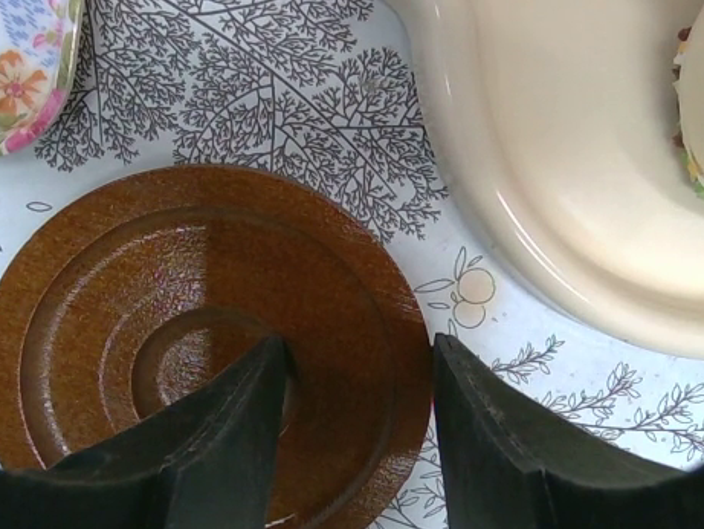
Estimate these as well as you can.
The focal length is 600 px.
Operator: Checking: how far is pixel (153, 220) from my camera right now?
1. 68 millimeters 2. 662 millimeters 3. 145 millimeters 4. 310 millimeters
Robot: 3
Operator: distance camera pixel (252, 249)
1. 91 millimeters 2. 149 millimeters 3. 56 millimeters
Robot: 2
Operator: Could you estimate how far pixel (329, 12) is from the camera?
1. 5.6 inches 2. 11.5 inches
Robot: 1
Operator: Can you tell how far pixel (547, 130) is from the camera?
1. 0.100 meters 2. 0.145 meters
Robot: 2
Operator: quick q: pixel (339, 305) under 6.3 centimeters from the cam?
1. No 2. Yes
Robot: 1
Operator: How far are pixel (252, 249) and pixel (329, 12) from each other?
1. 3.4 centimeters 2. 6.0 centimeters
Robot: 2
